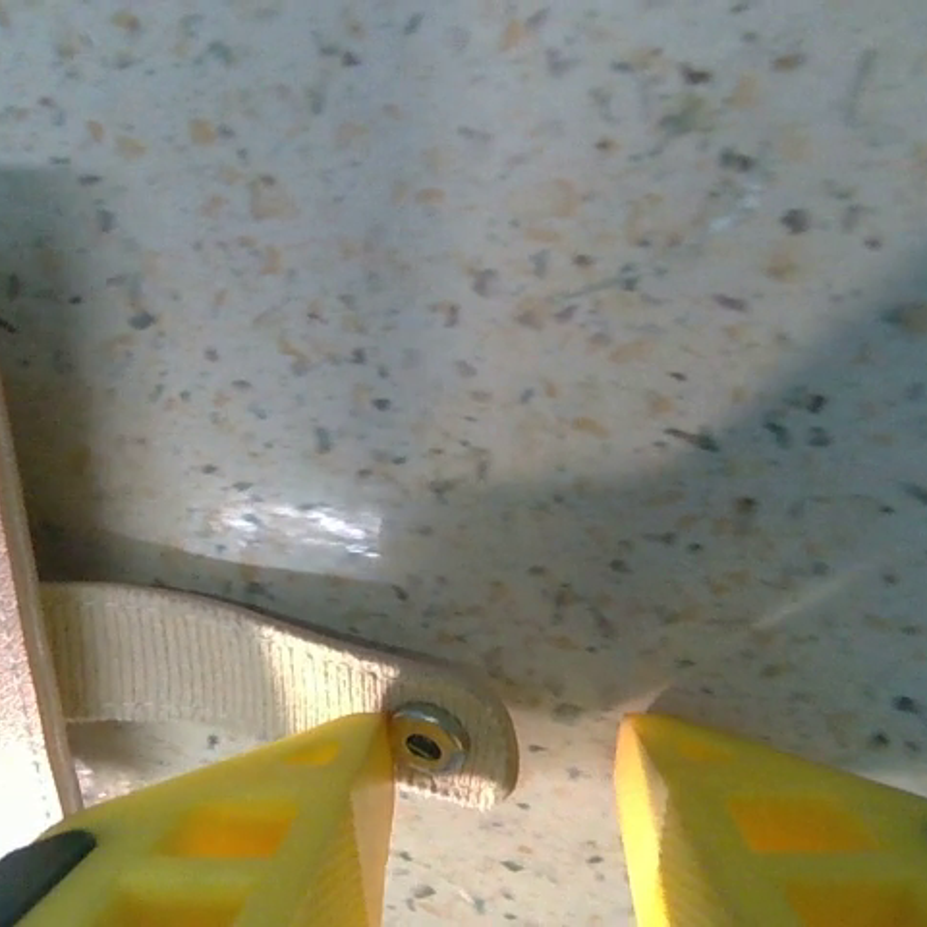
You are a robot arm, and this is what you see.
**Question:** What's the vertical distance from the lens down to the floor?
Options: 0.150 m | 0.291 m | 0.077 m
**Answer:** 0.077 m

